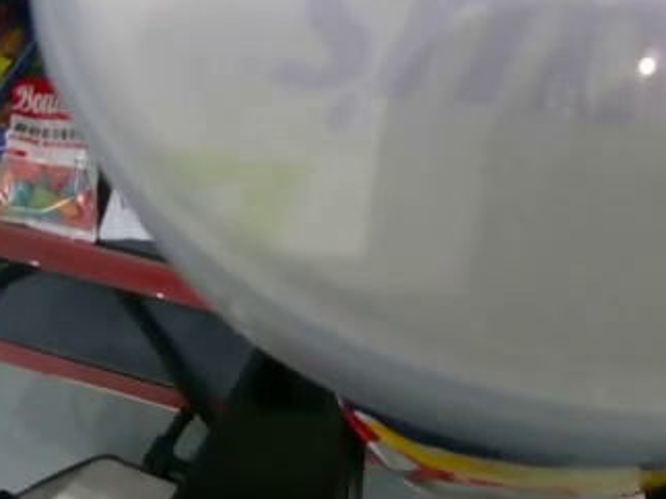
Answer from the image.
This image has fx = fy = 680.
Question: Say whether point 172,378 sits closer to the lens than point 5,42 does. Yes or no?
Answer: No.

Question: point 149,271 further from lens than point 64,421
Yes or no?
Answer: No.

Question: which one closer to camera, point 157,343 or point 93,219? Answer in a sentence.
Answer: Looking at point 157,343 and point 93,219, what sits nearer the lens is point 93,219.

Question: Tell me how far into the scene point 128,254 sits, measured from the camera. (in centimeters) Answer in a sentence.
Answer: Looking through the camera, point 128,254 is about 71.8 centimetres away.

